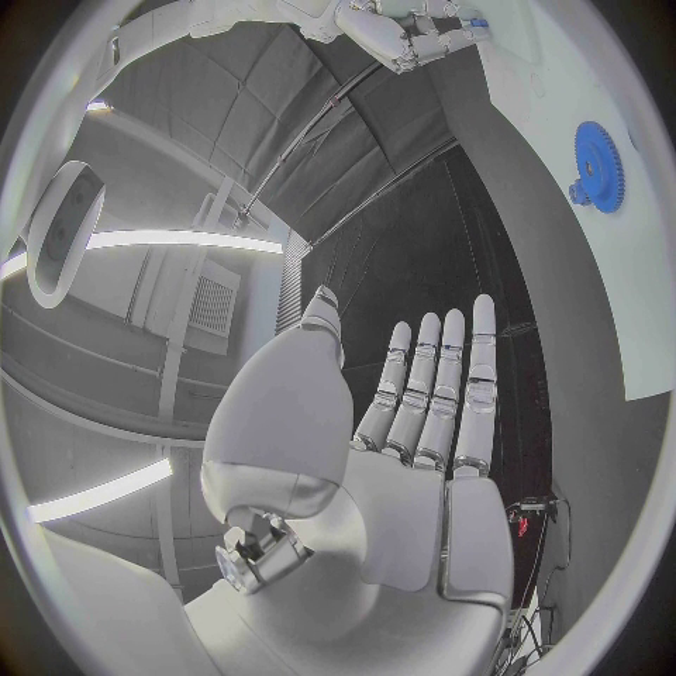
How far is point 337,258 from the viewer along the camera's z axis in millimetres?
1189

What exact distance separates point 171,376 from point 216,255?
1.14 metres

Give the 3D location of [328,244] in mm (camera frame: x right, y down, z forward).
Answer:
(-82, -525, 1266)

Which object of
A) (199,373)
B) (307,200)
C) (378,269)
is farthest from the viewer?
(199,373)

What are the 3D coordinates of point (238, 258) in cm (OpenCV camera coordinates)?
(-119.3, -75.0, 197.8)

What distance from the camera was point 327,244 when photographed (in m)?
1.28

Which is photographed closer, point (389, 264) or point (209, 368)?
point (389, 264)

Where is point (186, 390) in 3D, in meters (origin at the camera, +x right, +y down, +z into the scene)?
(-1.544, 0.422, 1.521)

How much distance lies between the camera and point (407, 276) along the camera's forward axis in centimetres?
85.2

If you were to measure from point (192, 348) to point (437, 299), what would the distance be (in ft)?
6.69

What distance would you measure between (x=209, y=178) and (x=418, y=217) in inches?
89.58

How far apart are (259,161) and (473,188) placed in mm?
1190

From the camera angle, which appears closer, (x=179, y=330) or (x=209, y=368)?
(x=179, y=330)

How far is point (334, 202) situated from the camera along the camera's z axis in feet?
3.85

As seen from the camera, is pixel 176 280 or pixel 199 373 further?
pixel 199 373

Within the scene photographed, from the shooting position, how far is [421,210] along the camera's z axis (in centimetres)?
83.8

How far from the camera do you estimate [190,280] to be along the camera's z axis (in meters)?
1.37

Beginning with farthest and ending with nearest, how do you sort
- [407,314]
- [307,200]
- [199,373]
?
[199,373] > [307,200] > [407,314]

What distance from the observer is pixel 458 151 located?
71.3 centimetres

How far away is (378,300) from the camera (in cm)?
94.8

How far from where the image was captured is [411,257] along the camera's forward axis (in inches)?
33.41

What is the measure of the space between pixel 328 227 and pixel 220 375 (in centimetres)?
156.6

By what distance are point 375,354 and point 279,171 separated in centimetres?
104.2
